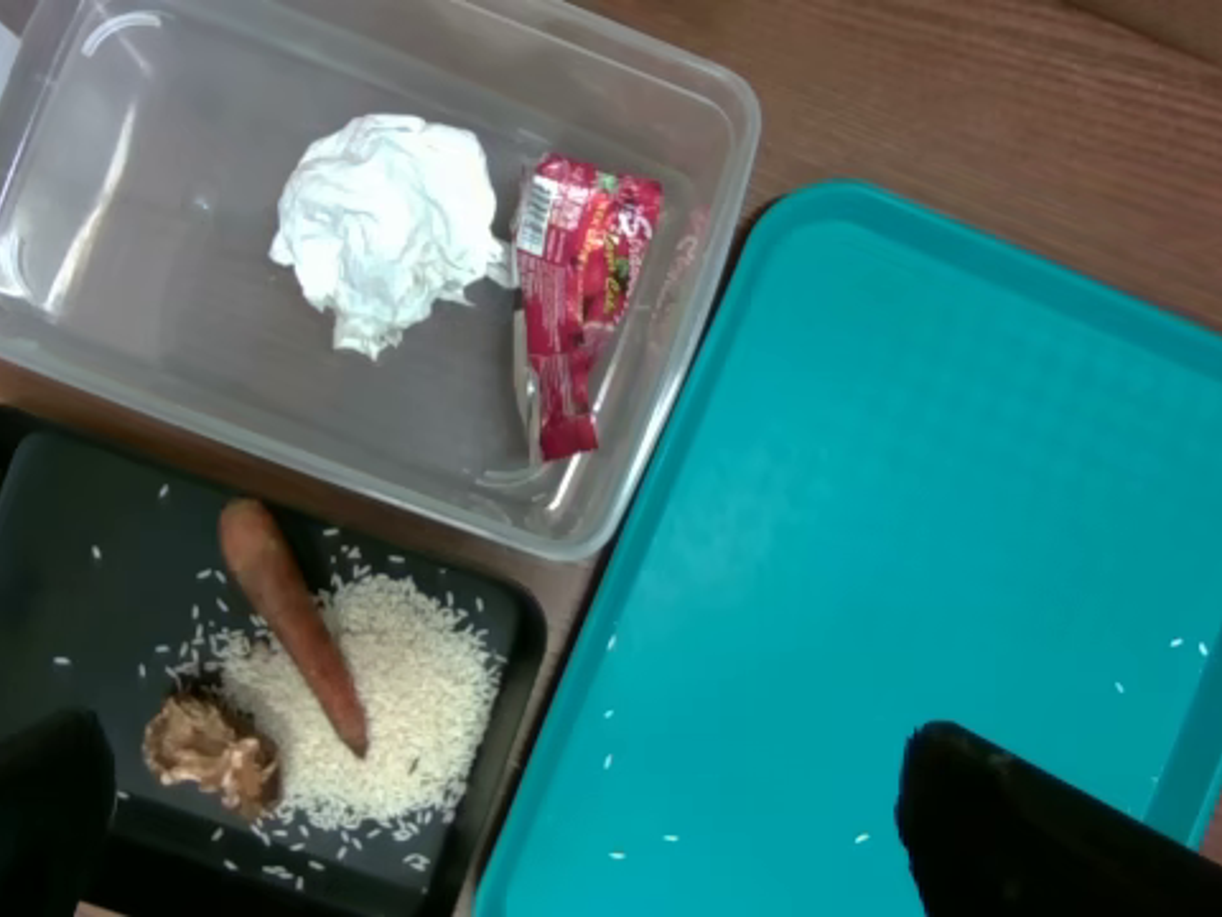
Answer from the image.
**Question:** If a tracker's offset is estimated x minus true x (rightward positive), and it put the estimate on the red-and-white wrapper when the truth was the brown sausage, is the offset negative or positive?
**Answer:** positive

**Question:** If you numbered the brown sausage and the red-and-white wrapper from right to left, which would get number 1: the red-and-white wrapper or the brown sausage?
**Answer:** the red-and-white wrapper

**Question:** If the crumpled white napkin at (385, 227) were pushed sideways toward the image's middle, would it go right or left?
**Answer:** right

